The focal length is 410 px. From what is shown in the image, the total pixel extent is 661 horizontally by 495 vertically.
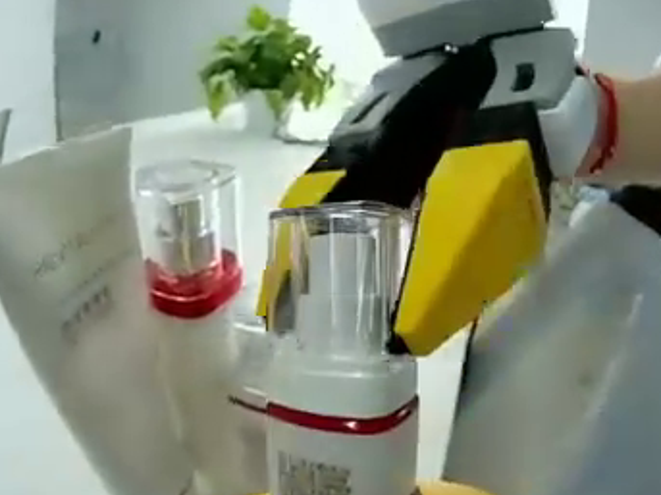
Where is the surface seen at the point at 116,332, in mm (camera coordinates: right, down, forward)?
(-65, 24, 109)

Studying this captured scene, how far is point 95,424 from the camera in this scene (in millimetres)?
103

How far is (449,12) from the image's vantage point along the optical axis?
13.1 centimetres

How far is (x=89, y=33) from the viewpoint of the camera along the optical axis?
105.92 inches

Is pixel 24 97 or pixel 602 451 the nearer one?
pixel 602 451

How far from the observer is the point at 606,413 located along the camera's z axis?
0.169 m

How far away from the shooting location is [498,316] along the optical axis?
1.035 feet

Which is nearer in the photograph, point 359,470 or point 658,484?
point 359,470

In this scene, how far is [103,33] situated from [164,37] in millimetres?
678

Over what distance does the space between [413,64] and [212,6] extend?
297.7cm

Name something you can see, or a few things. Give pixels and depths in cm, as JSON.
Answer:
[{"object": "white pump bottle", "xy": [338, 474], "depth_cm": 7.3}, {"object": "white tube", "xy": [81, 320], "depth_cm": 9.5}]

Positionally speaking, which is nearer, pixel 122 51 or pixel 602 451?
pixel 602 451

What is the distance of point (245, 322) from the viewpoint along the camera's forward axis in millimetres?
144

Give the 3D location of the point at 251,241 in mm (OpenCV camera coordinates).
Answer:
(-92, -8, 472)

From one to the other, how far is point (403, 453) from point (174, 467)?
0.112 metres

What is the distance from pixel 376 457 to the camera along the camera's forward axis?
74 mm

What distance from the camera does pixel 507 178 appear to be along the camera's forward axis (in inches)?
2.96

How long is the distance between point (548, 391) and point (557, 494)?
0.068m
